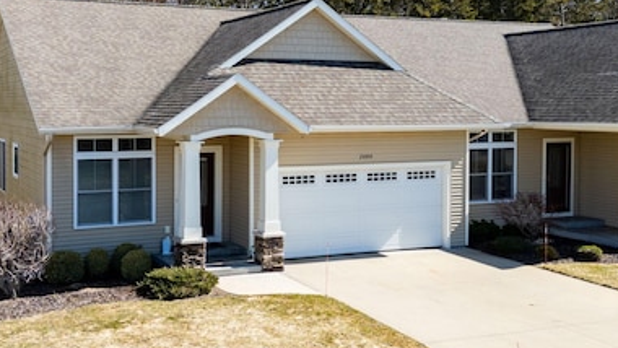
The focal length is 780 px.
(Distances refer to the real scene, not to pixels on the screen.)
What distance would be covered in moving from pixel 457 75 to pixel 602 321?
1071 cm

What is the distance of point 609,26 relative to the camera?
23.6 metres

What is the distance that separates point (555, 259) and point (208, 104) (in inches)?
337

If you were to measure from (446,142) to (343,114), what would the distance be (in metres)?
2.97

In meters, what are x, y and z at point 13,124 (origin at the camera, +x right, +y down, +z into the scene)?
(-7.24, -1.22, 18.84)

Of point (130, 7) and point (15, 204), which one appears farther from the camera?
point (130, 7)

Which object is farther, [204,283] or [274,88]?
[274,88]

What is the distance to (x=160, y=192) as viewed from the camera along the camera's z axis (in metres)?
16.5

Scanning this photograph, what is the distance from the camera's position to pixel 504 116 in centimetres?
2096

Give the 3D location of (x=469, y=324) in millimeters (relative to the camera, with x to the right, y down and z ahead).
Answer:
(2552, 2403, 12618)

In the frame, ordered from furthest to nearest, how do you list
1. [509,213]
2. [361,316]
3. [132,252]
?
[509,213], [132,252], [361,316]

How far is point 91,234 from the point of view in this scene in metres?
15.8

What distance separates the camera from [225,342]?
11.2 m

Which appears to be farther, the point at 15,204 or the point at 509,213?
the point at 509,213

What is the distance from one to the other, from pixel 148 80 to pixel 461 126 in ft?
23.8

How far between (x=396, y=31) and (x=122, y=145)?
1069cm

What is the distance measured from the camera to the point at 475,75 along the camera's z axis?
74.6 feet

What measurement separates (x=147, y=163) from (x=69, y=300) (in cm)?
382

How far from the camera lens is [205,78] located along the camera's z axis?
54.6ft

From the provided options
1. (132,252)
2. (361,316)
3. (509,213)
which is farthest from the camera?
(509,213)

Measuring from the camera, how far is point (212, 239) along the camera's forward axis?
57.7ft

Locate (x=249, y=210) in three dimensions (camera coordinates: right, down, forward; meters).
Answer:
(-1.27, 0.78, 16.67)

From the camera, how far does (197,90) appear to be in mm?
15904
